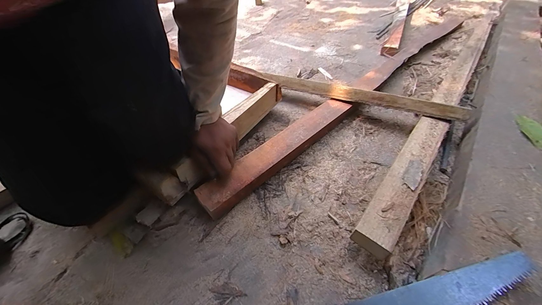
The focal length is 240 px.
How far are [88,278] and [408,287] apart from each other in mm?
486

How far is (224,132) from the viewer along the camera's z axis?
1.444 ft

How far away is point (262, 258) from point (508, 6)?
62.87 inches

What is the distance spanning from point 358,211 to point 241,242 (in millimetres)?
233

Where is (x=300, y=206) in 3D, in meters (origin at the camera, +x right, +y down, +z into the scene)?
(0.059, 0.109, 0.473)

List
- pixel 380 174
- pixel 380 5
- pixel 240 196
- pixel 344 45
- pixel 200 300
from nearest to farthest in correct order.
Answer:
pixel 200 300
pixel 240 196
pixel 380 174
pixel 344 45
pixel 380 5

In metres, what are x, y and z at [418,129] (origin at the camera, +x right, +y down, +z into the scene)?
(0.332, -0.053, 0.533)

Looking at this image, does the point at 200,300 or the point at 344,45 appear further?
the point at 344,45

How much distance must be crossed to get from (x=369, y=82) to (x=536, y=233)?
0.52 meters

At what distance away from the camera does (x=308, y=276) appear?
1.258 ft

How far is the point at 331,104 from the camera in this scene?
64.1 cm

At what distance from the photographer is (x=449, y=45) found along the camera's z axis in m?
1.02

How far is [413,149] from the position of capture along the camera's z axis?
0.49 meters

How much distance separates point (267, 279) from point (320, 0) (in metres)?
1.46

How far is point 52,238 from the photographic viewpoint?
43.8 centimetres

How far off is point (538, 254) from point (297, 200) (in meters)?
0.35

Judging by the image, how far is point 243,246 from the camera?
1.386 feet

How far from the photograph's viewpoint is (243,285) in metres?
0.38

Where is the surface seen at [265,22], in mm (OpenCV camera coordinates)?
(-28, -664, 1208)

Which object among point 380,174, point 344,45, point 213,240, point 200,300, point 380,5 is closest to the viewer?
point 200,300

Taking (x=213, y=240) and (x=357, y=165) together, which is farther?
(x=357, y=165)

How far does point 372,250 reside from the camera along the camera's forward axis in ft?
1.19

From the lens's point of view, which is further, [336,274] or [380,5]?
[380,5]
